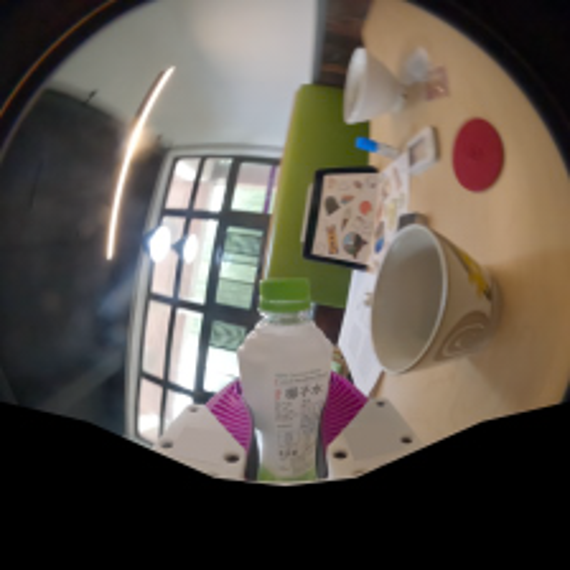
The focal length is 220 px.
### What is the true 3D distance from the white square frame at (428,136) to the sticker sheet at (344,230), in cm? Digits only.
30.8

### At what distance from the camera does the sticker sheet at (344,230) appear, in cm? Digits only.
49.2

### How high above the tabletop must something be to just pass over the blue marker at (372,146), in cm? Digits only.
7.6

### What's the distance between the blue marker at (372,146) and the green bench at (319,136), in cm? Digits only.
84.1

